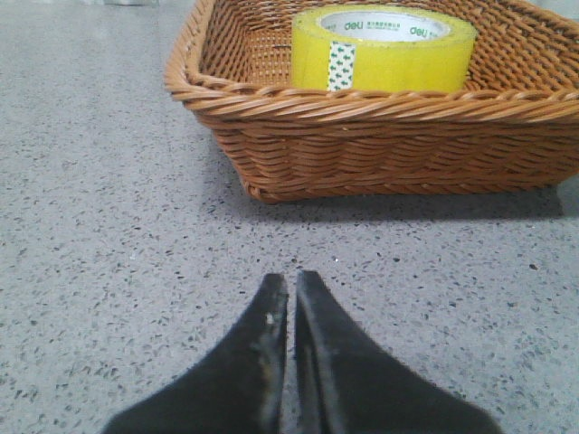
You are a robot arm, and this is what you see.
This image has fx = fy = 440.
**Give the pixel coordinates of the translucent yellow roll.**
column 384, row 50

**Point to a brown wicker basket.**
column 380, row 136

